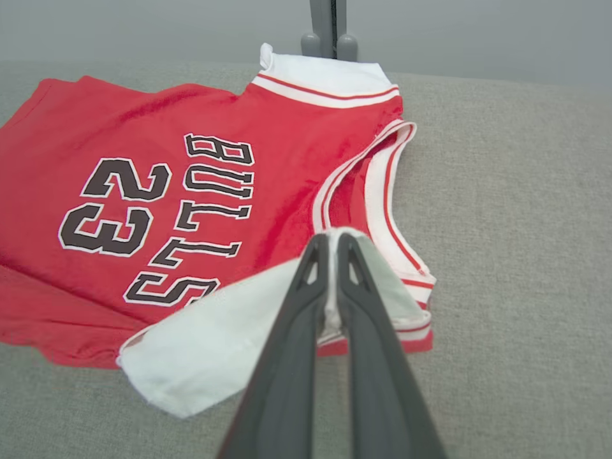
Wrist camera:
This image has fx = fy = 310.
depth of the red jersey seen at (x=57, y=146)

approx. 0.309 m

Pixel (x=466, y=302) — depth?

approx. 0.203 m

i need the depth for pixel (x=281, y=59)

approx. 0.316 m

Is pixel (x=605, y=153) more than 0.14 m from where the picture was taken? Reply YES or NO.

YES

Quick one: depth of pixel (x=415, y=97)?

approx. 0.309 m

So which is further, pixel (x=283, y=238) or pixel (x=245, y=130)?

pixel (x=245, y=130)

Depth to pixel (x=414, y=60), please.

approx. 0.567 m

